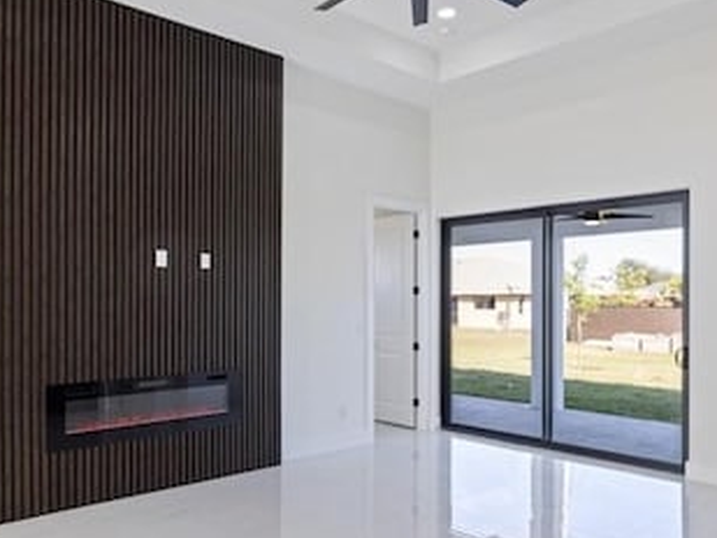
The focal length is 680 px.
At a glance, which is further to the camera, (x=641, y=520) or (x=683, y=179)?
(x=683, y=179)

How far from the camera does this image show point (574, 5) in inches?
207

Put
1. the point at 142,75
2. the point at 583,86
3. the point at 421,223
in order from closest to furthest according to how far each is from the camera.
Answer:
the point at 142,75 → the point at 583,86 → the point at 421,223

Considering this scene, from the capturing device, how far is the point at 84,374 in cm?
456

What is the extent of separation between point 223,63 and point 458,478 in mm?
3761

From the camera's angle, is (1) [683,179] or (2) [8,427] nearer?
(2) [8,427]

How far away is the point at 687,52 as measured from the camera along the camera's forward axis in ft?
17.3

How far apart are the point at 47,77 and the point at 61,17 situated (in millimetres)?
415

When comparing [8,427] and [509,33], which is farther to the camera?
[509,33]

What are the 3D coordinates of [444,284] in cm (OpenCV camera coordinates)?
(94, 18, 736)

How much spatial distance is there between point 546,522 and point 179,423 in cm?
273

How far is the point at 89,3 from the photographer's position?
470 cm

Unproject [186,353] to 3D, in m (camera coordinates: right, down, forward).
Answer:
(-1.30, 0.66, 5.16)

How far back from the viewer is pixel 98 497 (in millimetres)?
4589

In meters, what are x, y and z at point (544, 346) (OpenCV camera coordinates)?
(1.78, 0.76, 6.40)

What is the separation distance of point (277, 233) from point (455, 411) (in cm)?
288

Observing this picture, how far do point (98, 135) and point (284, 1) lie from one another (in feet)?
5.49

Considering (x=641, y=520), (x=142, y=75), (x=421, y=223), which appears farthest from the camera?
(x=421, y=223)

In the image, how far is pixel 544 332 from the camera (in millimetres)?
6405

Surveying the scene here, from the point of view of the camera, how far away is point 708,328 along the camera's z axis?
5.21 meters

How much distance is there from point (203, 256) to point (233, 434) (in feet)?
4.75

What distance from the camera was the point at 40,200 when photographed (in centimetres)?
444

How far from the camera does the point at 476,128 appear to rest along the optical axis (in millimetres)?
6939
